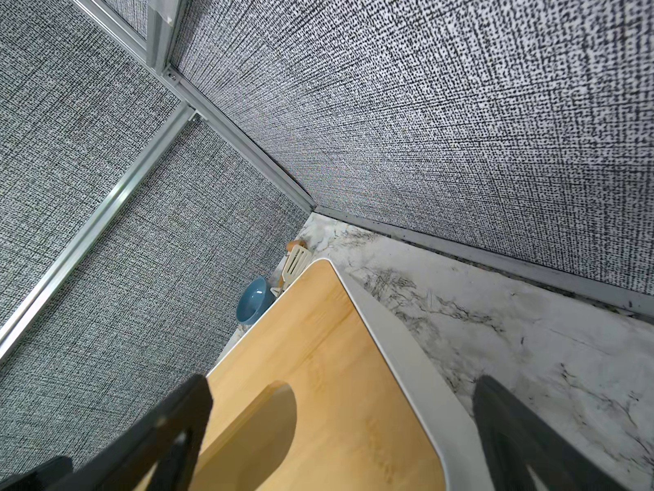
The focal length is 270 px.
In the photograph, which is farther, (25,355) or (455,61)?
(25,355)

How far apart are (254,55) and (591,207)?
1.394 ft

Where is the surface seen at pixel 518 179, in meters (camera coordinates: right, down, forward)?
(0.186, -0.059, 0.253)

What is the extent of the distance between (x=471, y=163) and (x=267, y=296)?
543 mm

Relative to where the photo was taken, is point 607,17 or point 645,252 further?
point 645,252

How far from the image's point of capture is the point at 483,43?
176 mm

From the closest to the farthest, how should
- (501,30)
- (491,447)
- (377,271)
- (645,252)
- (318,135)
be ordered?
1. (491,447)
2. (501,30)
3. (645,252)
4. (318,135)
5. (377,271)

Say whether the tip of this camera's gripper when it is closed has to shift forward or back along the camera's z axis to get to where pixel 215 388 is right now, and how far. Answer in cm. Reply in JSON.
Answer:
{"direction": "forward", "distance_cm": 14.3}

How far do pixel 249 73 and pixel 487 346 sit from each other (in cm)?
50.3

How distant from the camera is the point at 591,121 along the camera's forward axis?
17.1 centimetres

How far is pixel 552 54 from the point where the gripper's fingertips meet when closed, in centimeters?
21.3

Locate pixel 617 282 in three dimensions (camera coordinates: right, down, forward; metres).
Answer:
(0.309, 0.037, 0.275)

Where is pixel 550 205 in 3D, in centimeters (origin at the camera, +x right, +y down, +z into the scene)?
(21.7, -3.7, 25.2)

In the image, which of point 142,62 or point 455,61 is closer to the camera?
point 455,61

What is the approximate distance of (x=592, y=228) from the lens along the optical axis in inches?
9.55

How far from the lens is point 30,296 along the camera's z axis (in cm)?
59.5

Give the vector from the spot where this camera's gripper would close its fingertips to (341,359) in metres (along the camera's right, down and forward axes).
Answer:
(0.003, 0.023, 0.089)

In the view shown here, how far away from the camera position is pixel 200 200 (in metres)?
0.725

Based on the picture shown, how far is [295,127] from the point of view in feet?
1.632

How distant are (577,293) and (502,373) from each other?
0.397 feet

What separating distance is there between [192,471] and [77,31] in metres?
0.782

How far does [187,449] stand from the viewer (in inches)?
3.48

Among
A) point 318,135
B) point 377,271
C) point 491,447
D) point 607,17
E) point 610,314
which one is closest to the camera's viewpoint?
point 491,447

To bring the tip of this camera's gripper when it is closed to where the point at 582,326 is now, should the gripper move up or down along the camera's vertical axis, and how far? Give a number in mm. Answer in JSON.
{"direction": "down", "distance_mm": 33}

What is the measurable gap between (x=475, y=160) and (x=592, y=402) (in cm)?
24.6

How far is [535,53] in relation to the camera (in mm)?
161

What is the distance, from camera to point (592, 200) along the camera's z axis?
21.9 cm
